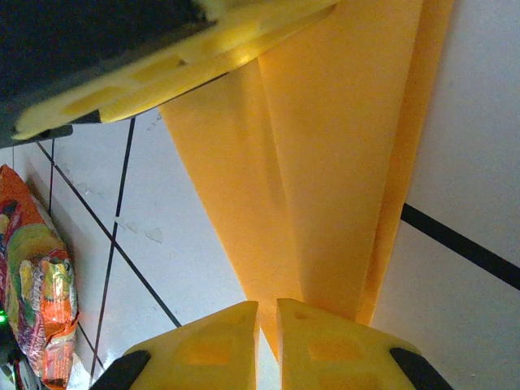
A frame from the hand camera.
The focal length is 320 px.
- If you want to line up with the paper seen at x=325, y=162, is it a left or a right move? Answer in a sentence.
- From the hand's current position, the paper seen at x=325, y=162 is to the right.
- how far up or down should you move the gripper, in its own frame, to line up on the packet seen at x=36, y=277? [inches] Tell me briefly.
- Go 2.4 in down.
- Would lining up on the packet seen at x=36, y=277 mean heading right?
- Nope
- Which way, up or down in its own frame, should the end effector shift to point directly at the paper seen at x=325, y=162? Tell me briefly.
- Move the gripper up.
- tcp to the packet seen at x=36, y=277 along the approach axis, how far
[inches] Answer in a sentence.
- The forward distance from the fingertips along the gripper's pointing direction to the packet seen at x=36, y=277 is 3.4 in.
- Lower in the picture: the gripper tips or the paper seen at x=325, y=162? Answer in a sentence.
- In the picture, the gripper tips appear lower than the paper seen at x=325, y=162.
